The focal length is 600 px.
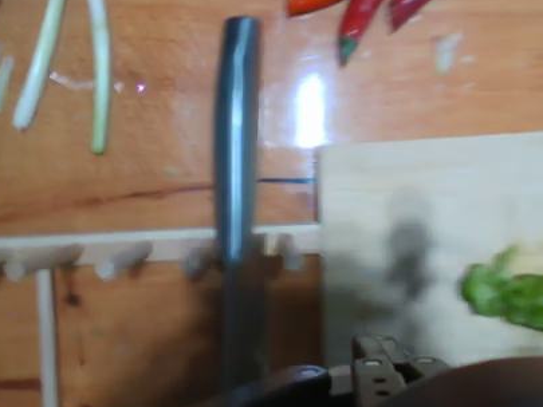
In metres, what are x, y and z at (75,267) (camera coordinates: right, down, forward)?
(-0.125, 0.041, 0.387)

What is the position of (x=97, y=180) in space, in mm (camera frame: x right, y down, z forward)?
(-110, -15, 384)

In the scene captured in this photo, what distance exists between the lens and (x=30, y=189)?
1.260 ft

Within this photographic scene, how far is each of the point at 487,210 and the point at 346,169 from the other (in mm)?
89

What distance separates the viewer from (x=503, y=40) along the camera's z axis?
0.38m

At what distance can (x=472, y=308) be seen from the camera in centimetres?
36.8

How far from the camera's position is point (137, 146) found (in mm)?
383

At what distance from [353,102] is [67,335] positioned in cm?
23.5

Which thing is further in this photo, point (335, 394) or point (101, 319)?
point (101, 319)

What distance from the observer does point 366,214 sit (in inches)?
14.51

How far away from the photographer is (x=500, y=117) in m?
0.38

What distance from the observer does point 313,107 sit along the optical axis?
383mm

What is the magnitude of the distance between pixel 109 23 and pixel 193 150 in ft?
0.31

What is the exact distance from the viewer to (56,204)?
0.39 metres

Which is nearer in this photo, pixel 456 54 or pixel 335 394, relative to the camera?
pixel 335 394

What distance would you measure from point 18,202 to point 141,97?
103mm

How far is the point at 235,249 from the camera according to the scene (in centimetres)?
28.6

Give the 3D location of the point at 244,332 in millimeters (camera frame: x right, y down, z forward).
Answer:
(-14, 67, 311)

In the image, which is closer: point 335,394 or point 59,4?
point 335,394

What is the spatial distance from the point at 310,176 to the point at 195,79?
94mm

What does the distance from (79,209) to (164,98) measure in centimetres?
8.8
